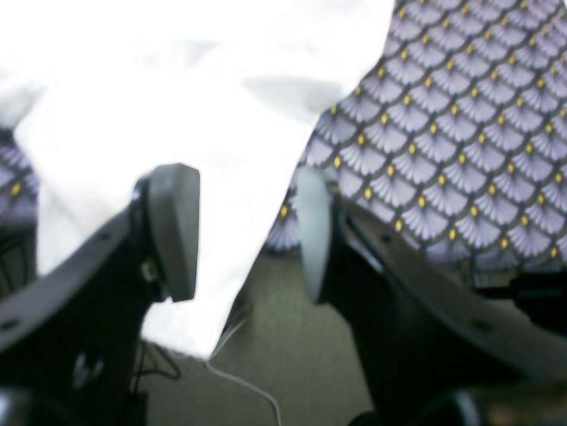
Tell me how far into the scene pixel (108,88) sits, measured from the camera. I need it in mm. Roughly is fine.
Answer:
186 mm.
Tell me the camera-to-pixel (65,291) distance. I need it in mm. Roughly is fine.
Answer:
59 mm.
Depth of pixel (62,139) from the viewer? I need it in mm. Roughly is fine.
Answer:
166 mm.
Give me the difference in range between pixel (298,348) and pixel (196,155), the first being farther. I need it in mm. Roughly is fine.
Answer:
693 mm.
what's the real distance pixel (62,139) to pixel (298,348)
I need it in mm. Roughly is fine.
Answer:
844 mm.
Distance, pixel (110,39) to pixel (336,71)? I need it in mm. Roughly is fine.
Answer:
147 mm.
